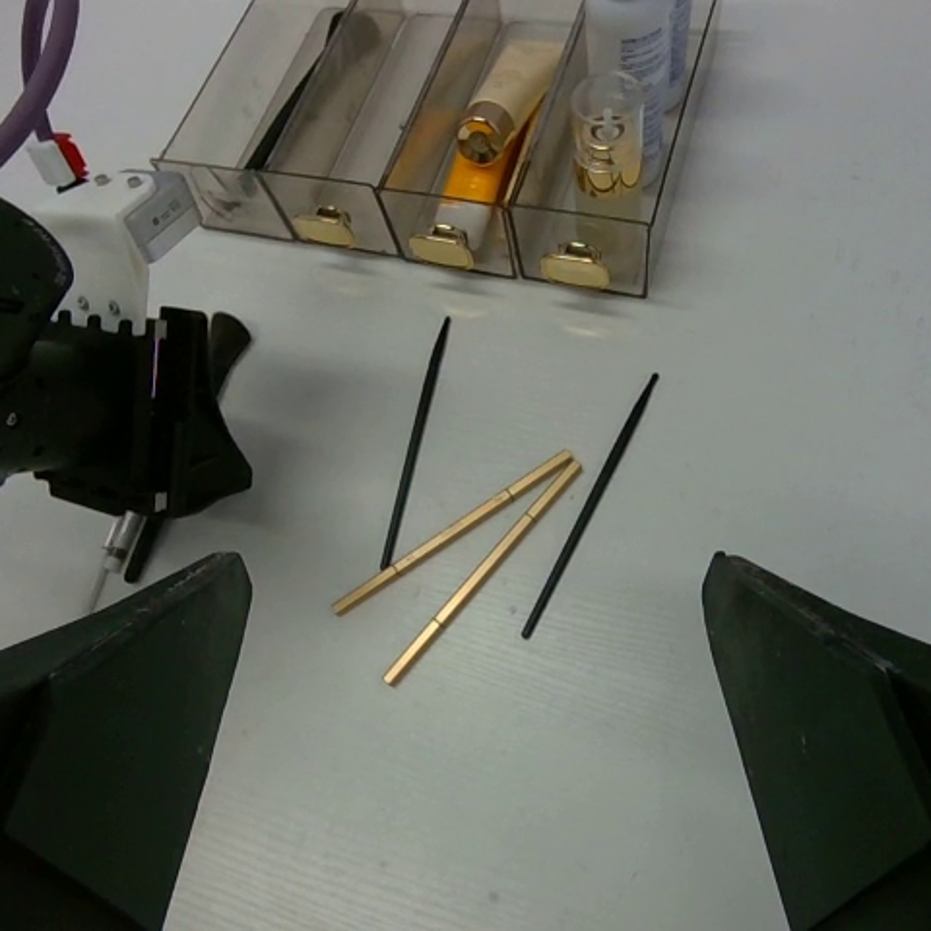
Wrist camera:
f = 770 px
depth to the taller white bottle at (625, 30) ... 14.9 in
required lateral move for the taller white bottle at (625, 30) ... Right
